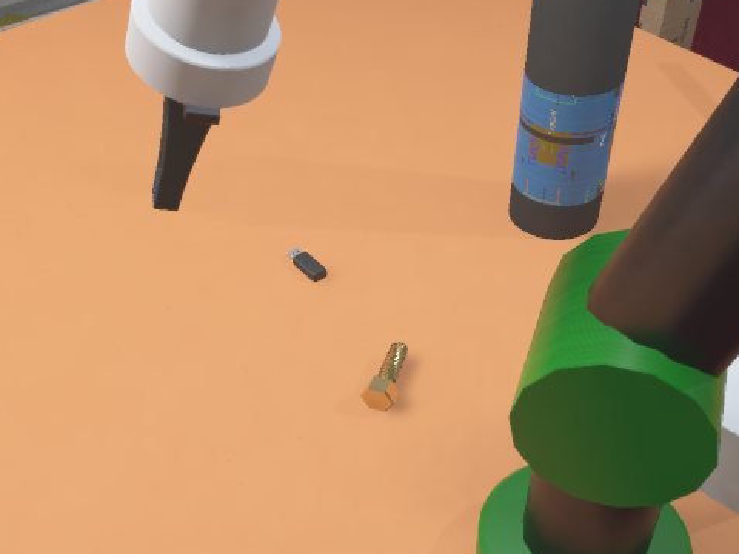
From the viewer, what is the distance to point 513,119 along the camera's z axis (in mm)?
1167

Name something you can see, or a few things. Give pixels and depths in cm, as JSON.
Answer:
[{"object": "bolt", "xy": [385, 379], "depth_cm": 81.7}, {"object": "bottle", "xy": [575, 74], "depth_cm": 88.5}, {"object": "USB stick", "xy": [307, 265], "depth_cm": 95.3}]

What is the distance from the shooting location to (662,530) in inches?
27.27

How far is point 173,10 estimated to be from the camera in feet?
1.604

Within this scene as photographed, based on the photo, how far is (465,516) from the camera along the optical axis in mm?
743

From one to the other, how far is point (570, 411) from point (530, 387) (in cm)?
2.5

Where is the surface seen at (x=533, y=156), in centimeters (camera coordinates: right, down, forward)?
(15.0, -11.0, 95.2)

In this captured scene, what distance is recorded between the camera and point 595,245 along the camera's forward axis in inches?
23.63

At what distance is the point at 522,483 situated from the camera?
2.371 ft

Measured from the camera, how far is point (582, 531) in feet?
2.049

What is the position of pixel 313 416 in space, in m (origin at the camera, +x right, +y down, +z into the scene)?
(-0.046, 0.113, 0.819)

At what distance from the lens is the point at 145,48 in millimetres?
503

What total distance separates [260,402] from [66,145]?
467 millimetres
